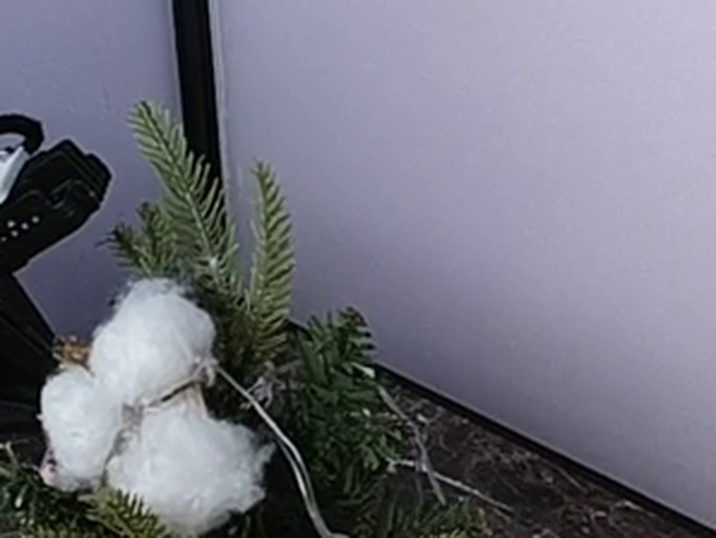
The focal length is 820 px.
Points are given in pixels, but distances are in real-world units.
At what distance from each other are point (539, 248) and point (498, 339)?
0.370 feet

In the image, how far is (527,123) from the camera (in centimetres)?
69.5

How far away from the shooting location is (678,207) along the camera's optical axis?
2.081 feet

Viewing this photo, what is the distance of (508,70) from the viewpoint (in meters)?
0.69

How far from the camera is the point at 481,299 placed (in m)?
0.80

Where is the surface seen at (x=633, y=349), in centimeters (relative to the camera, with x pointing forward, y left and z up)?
(70.9, -24.7, -6.9)

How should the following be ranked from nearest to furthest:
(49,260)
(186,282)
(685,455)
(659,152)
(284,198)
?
1. (186,282)
2. (659,152)
3. (685,455)
4. (49,260)
5. (284,198)

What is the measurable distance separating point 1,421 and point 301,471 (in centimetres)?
16.5

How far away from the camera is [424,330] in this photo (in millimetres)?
862

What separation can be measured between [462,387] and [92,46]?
0.52 meters

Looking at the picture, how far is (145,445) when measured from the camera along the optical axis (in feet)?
0.67

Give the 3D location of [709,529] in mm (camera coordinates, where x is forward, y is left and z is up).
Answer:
(710, -341, -238)

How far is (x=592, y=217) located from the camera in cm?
68.9

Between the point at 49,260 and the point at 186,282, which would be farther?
the point at 49,260

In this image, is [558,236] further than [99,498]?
Yes

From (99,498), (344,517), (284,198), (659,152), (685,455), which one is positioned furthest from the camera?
(284,198)

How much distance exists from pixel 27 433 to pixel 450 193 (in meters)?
0.52

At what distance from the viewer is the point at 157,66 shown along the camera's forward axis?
2.885 ft

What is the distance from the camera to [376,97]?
0.79 metres

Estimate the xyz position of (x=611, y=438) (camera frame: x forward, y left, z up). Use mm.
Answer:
(755, -246, -157)

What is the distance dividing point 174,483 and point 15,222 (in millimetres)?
121

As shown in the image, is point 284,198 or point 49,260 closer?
point 49,260

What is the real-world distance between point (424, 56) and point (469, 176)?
11.6cm
